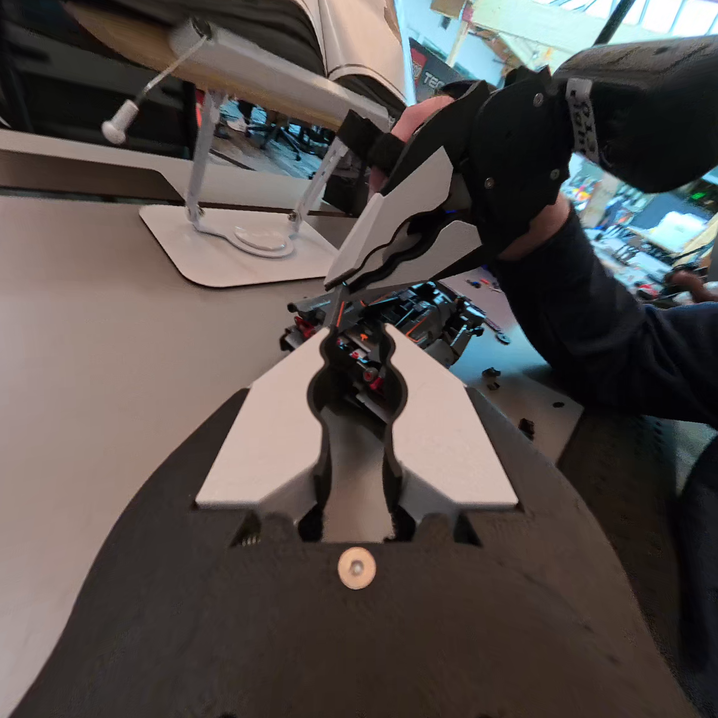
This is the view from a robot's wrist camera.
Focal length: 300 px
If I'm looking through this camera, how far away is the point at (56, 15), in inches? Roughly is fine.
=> 29 in
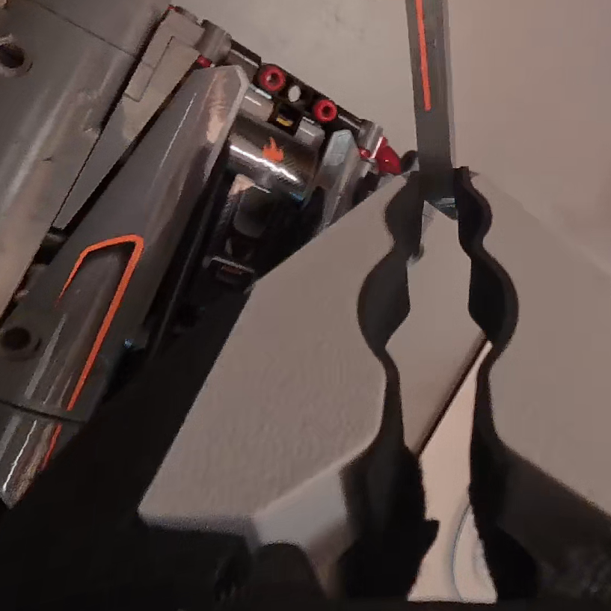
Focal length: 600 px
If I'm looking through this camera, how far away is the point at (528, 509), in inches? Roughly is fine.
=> 3 in
